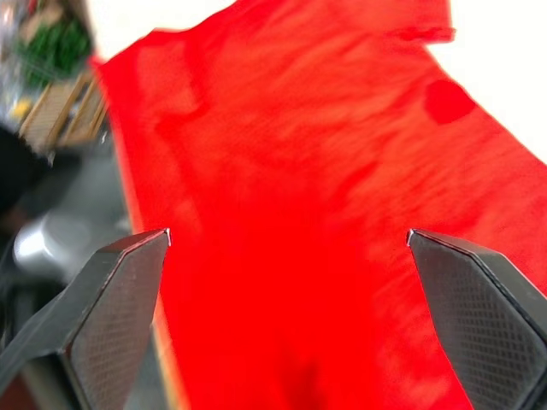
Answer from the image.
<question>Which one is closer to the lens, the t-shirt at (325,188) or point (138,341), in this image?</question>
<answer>Point (138,341)</answer>
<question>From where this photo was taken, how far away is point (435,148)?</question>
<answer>9.2 inches</answer>
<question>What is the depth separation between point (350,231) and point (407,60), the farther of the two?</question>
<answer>2.7 inches</answer>
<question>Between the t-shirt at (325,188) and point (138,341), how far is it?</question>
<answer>7.1 inches</answer>
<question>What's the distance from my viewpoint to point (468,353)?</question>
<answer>2.9 inches</answer>
